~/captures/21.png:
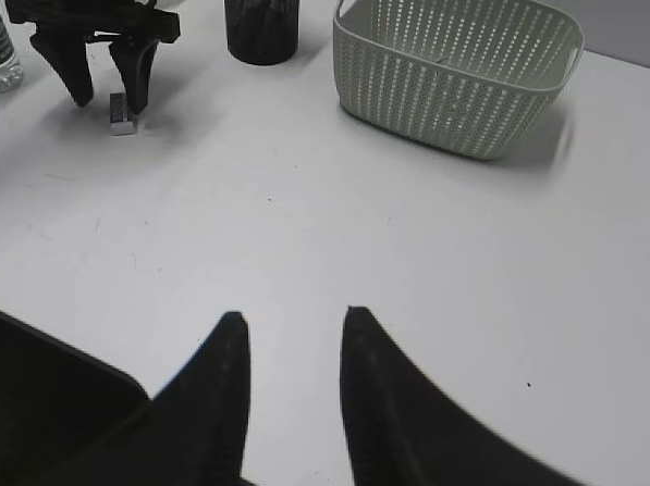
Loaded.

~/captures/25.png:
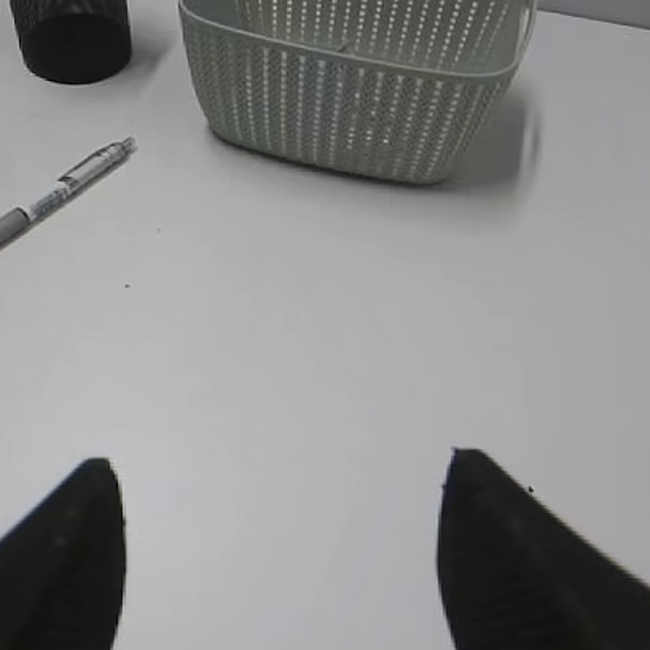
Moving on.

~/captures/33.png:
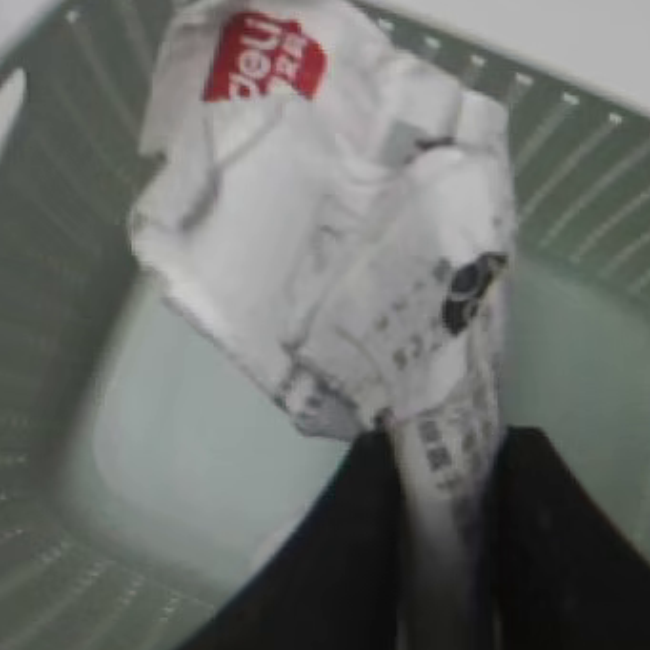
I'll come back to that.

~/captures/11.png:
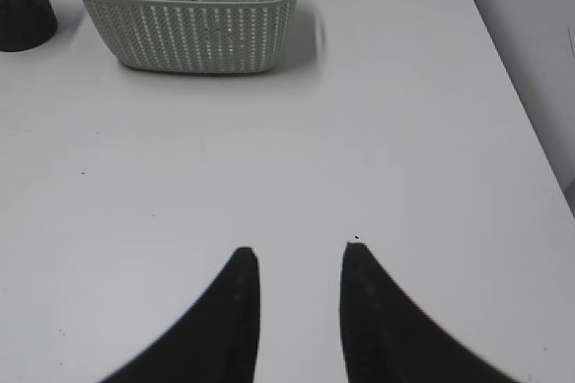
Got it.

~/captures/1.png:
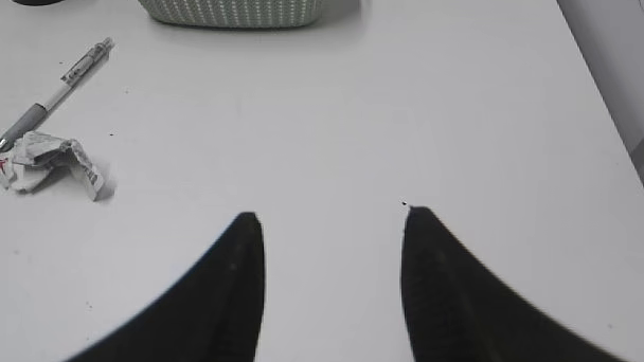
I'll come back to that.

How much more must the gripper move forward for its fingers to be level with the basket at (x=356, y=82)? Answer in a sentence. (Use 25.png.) Ignoring sideways offset, the basket at (x=356, y=82) is ahead of the fingertips along the gripper's pointing direction by 0.355 metres.
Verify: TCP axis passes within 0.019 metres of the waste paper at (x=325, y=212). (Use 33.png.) no
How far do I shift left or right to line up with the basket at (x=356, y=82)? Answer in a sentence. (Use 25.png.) To be in line with the basket at (x=356, y=82), the fingertips should slide 0.045 metres right.
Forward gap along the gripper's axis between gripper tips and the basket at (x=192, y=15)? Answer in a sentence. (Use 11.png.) In the gripper's forward direction, the gap from the tips to the basket at (x=192, y=15) measures 0.351 metres.
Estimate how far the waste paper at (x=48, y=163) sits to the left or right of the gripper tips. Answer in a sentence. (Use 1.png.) The left/right gap between the gripper fingers and the waste paper at (x=48, y=163) measures 0.203 metres left.
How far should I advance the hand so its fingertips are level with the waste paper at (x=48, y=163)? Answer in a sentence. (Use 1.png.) Ignoring sideways offset, the waste paper at (x=48, y=163) is ahead of the fingertips along the gripper's pointing direction by 0.243 metres.
